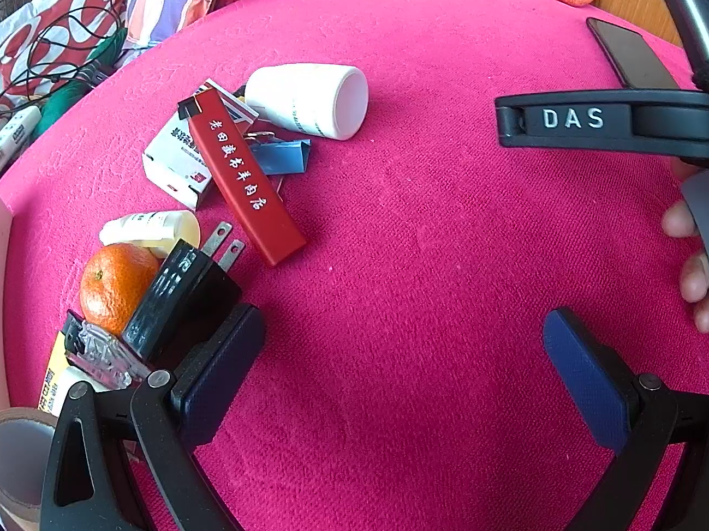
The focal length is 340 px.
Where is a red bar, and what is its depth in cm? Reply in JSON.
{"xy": [242, 179], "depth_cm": 11.7}
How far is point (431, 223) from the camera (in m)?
0.139
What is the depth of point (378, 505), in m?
0.076
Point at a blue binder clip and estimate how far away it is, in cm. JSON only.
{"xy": [280, 157], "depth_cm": 14.6}
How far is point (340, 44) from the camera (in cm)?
23.9
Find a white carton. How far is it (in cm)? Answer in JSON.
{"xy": [171, 160], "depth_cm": 11.6}
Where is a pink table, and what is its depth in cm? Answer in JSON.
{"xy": [436, 244], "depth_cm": 13.4}
